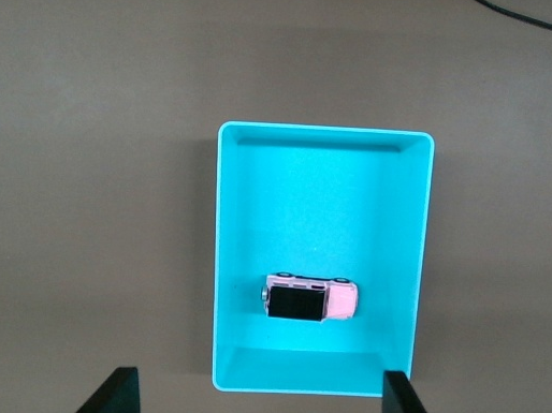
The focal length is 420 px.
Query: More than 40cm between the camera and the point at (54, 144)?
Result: yes
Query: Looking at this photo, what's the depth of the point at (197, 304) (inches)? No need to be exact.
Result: approximately 23in
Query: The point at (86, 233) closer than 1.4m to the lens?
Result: yes
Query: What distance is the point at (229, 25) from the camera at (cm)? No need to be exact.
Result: approximately 55cm
